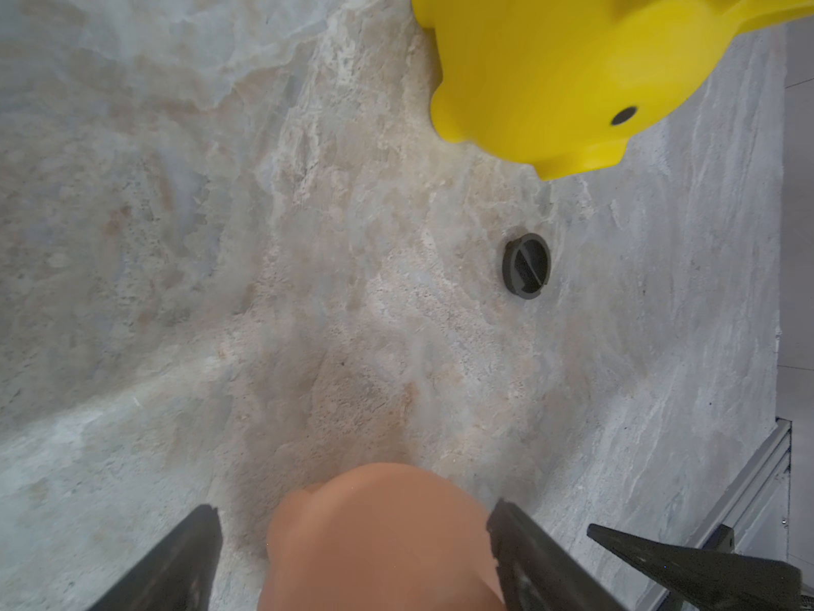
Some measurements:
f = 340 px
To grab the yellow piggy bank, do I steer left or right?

Right.

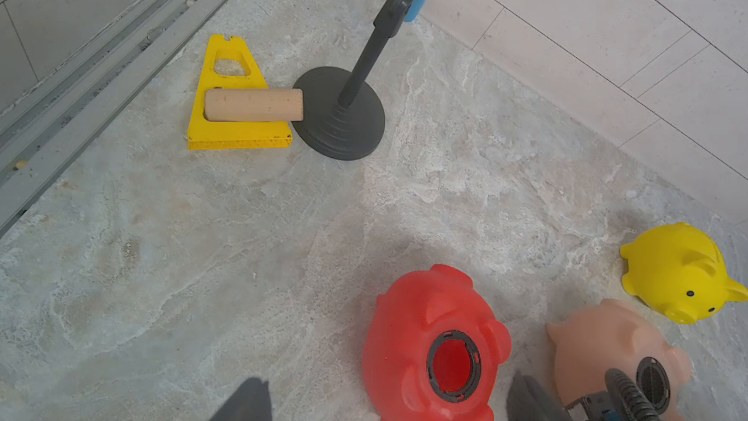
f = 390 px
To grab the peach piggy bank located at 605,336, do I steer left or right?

Right.

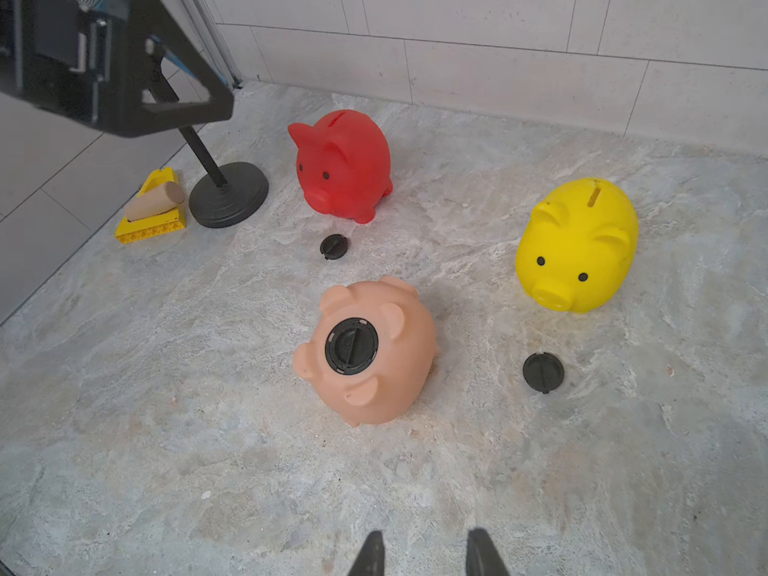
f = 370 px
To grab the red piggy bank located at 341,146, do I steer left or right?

Left.

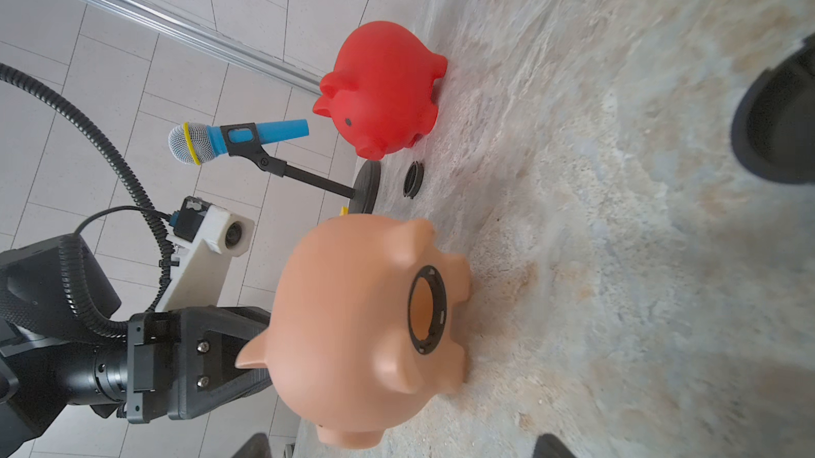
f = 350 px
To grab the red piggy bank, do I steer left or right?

Left.

